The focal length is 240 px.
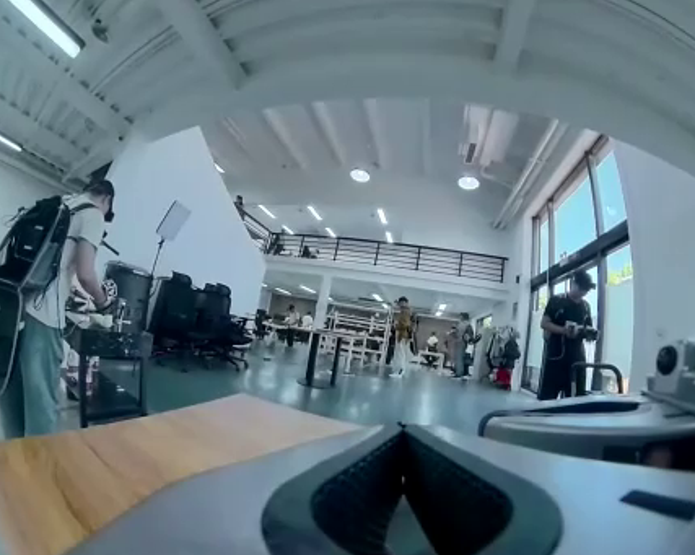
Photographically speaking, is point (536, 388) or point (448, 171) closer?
point (536, 388)

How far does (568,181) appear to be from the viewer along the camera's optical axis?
3563mm

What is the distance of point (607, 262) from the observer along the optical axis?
2365mm

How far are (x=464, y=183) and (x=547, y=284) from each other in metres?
3.19

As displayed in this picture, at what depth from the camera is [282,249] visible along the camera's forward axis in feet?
25.98

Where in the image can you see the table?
(95, 467)

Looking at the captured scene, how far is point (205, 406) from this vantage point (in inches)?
34.19

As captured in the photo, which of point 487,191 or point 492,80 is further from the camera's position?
point 487,191

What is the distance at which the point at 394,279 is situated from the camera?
21.898ft

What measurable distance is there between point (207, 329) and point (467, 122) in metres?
6.03

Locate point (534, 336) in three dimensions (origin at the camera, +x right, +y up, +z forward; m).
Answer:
(4.094, -1.257, 4.319)

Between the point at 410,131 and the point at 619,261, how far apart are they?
5058 mm

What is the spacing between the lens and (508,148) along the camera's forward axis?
14.759 ft

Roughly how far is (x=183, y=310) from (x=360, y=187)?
5611 millimetres

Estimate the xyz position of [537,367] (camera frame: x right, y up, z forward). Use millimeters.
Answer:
(3891, -1836, 3899)

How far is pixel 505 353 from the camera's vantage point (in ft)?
15.29

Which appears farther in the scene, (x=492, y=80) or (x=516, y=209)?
(x=516, y=209)

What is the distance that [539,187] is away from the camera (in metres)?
4.23
